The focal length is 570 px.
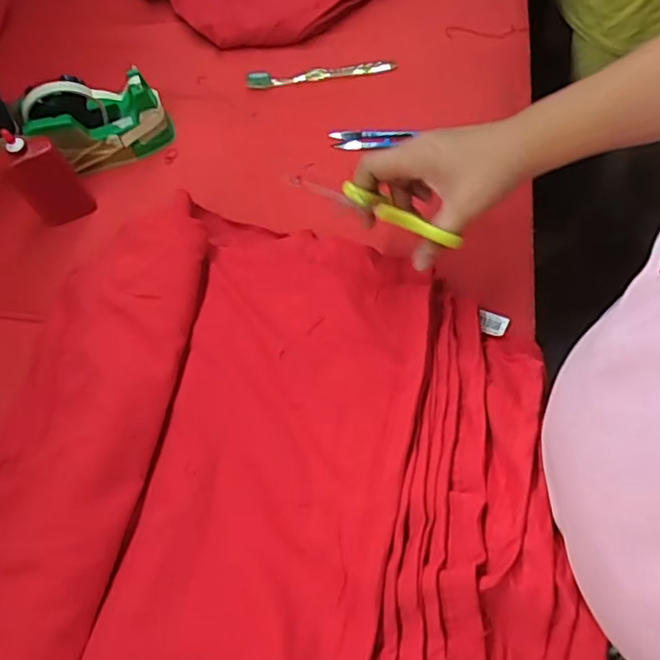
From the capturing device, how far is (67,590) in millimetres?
410

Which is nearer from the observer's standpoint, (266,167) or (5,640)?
(5,640)

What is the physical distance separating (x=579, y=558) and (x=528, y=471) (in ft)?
0.266

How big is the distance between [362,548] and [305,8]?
66.1cm

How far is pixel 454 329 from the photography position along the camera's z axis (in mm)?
514

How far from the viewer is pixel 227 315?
0.492 meters

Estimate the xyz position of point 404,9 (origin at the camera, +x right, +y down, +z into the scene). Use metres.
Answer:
(0.095, -0.404, 0.720)

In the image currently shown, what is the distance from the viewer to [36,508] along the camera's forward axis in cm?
43.5

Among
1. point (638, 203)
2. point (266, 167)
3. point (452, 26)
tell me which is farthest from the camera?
point (638, 203)

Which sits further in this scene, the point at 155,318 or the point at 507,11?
the point at 507,11

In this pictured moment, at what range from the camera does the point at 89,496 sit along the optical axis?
1.405 feet

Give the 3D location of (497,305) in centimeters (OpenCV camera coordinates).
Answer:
(16.4, -2.4, 55.6)

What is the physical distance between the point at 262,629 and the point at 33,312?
1.329 feet

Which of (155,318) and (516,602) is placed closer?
(516,602)

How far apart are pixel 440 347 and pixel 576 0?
731 mm

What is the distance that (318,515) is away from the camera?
1.406 feet

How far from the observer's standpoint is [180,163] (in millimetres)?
661

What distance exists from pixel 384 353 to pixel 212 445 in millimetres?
160

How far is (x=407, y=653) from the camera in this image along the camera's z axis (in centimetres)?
39.8

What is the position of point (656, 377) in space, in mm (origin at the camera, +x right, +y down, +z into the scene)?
(142, 21, 248)

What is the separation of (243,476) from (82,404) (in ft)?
0.468

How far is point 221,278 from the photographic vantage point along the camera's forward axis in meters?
0.508

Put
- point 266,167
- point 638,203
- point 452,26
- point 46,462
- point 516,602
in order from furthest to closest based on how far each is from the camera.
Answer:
point 638,203, point 452,26, point 266,167, point 46,462, point 516,602
